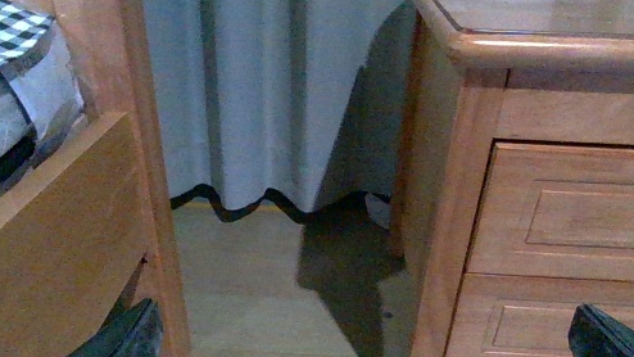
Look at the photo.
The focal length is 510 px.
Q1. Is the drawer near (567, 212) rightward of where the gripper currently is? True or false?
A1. True

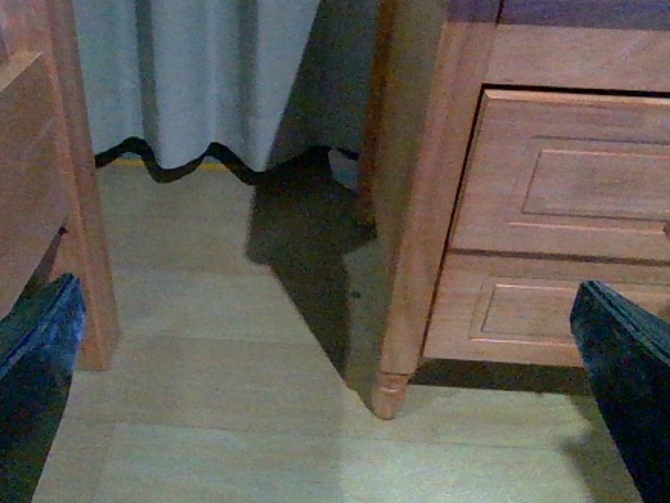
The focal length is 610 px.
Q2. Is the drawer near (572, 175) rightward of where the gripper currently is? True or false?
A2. True

